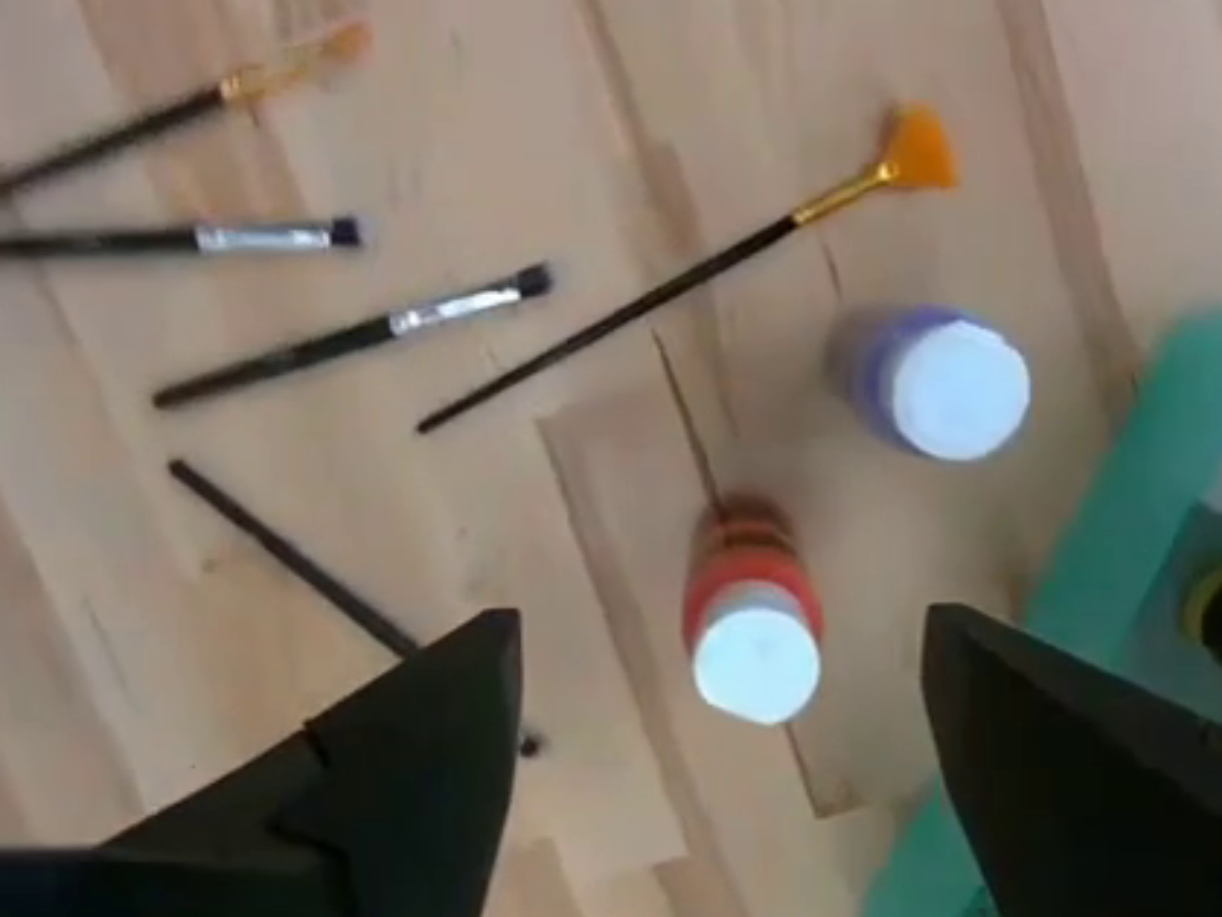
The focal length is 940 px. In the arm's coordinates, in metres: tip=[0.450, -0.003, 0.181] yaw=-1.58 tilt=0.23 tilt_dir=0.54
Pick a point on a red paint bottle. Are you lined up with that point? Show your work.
Red paint bottle: at (752, 618)
Going straight down, the gripper lands at: (766, 456)
Gap right in the image ~ -0.002 m
Gap up in the image ~ -0.022 m
Image right, in the arm's axes = (cos(yaw), sin(yaw)) = (cos(-1.58), sin(-1.58)) = (-0.009, -1.000)
Image up, in the arm's axes = (-sin(yaw), cos(yaw)) = (1.000, -0.009)
Move = gap right * image right + gap up * image up = -0.002 * (-0.009, -1.000) + (-0.022) * (1.000, -0.009) = (-0.022, 0.002) m
Target = tip + move = (0.450, -0.003) + (-0.022, 0.002) = (0.428, -0.001) m
Distance to move = sqrt((-0.022)**2 + 0.002**2) = 0.022 m
Lined up (within 0.02 m)? 0.022 >= 0.02, so no
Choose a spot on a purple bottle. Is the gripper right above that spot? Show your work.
Purple bottle: at (935, 382)
Going straight down, the gripper lands at: (766, 456)
Gap right in the image ~ 0.033 m
Gap up in the image ~ 0.027 m
Image right, in the arm's axes = (cos(yaw), sin(yaw)) = (cos(-1.58), sin(-1.58)) = (-0.009, -1.000)
Image up, in the arm's axes = (-sin(yaw), cos(yaw)) = (1.000, -0.009)
Move = gap right * image right + gap up * image up = 0.033 * (-0.009, -1.000) + 0.027 * (1.000, -0.009) = (0.027, -0.033) m
Target = tip + move = (0.450, -0.003) + (0.027, -0.033) = (0.477, -0.036) m
Distance to move = sqrt(0.027**2 + (-0.033)**2) = 0.043 m
Lined up (within 0.02 m)? 0.043 >= 0.02, so no
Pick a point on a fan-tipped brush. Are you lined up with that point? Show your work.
Fan-tipped brush: at (691, 275)
Going straight down, the gripper lands at: (766, 456)
Gap right in the image ~ -0.023 m
Gap up in the image ~ 0.054 m
Image right, in the arm's axes = (cos(yaw), sin(yaw)) = (cos(-1.58), sin(-1.58)) = (-0.009, -1.000)
Image up, in the arm's axes = (-sin(yaw), cos(yaw)) = (1.000, -0.009)
Move = gap right * image right + gap up * image up = -0.023 * (-0.009, -1.000) + 0.054 * (1.000, -0.009) = (0.054, 0.023) m
Target = tip + move = (0.450, -0.003) + (0.054, 0.023) = (0.504, 0.020) m
Distance to move = sqrt(0.054**2 + 0.023**2) = 0.059 m
Lined up (within 0.02 m)? 0.059 >= 0.02, so no
